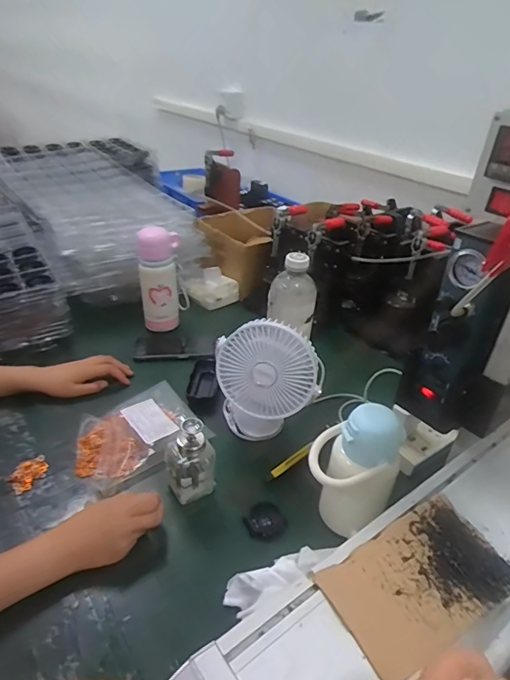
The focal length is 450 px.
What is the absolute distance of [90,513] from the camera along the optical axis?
52.1 centimetres

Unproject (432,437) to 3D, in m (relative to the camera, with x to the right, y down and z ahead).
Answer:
(0.285, 0.156, 0.721)

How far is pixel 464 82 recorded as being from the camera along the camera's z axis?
1634 mm

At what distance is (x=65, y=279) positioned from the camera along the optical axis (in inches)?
38.97

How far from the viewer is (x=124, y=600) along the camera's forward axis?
1.666ft

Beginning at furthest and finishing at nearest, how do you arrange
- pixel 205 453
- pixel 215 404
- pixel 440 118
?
pixel 440 118
pixel 215 404
pixel 205 453

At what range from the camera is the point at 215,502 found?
0.624 m

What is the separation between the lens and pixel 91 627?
47.8 cm

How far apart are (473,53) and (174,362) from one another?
1540 millimetres

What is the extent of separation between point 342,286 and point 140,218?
48.9 centimetres

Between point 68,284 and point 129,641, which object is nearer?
point 129,641

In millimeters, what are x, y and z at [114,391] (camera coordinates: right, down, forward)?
(-248, 90, 790)

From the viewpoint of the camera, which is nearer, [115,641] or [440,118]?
[115,641]

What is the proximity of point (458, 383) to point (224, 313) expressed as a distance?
0.654 meters

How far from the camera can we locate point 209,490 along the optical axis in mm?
626

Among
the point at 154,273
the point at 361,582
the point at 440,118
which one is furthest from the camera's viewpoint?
the point at 440,118

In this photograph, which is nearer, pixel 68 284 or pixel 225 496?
pixel 225 496

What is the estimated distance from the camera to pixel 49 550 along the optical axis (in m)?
0.485

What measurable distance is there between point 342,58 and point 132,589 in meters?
1.579

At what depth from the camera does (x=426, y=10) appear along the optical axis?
146.2 cm

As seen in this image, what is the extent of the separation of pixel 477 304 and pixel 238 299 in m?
0.662

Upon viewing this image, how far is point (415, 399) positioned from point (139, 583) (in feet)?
1.336

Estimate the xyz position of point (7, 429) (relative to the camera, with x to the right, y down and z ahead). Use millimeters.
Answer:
(-384, 139, 696)
